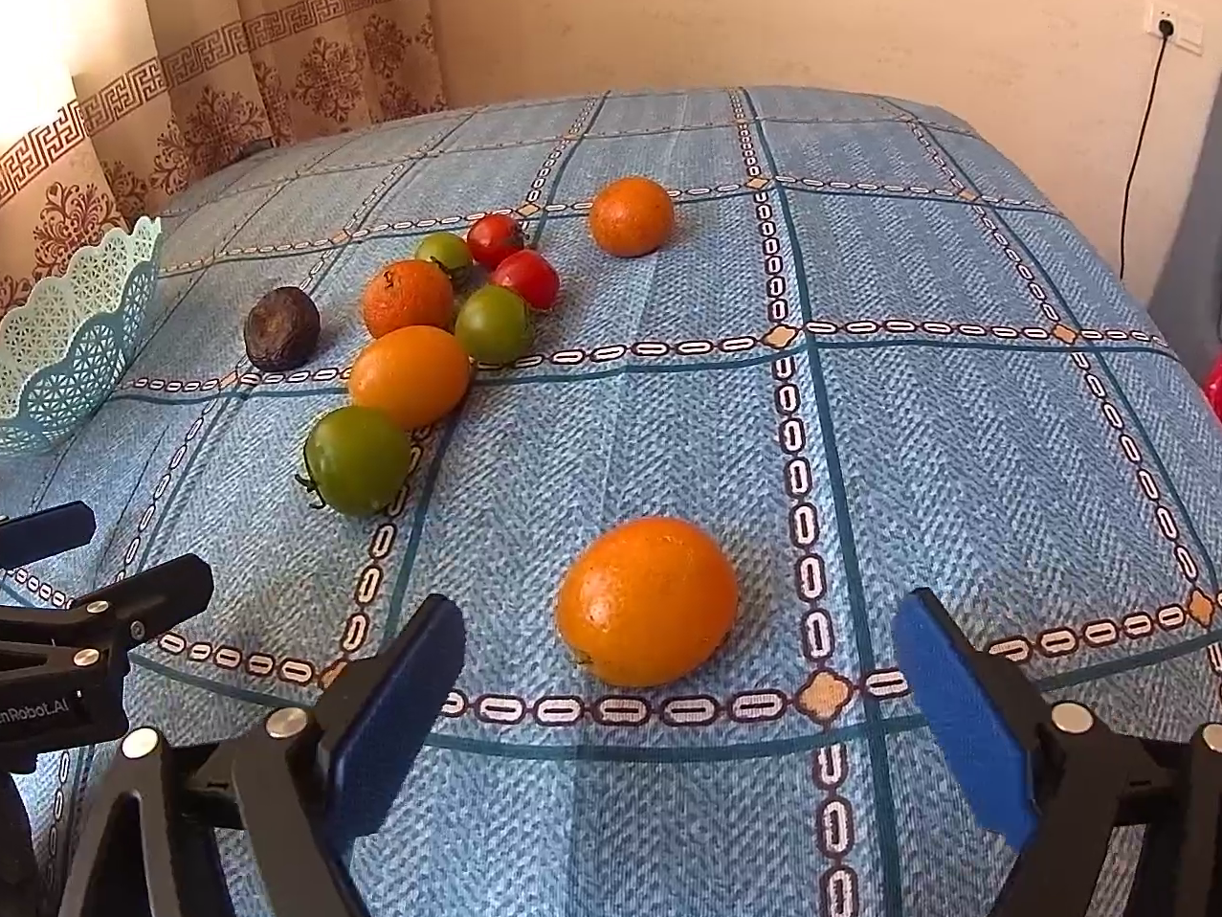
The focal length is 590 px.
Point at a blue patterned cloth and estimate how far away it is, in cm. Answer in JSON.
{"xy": [873, 368], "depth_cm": 19.3}
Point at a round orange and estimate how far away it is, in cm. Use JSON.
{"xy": [649, 600], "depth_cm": 11.8}
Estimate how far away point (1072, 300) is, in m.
0.224
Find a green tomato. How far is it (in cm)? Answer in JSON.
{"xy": [357, 458], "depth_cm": 15.5}
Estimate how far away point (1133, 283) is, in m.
1.125
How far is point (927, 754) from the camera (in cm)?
11.1
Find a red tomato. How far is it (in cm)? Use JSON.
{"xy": [522, 272], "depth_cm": 22.2}
